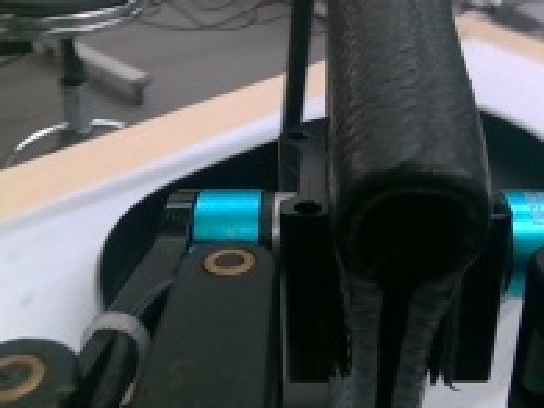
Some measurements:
How far away does point (18, 328) sit from the point where this was shot? -> 0.28 m.
Camera distance of point (79, 29)? -> 0.98 m.
Of point (115, 70) and point (198, 4), is the latter farther from the camera? (yes/no) -> Yes.
I'm wondering how far point (115, 70) is from point (79, 29). -> 0.87 m.
i need the depth for point (73, 262) -> 0.32 m.
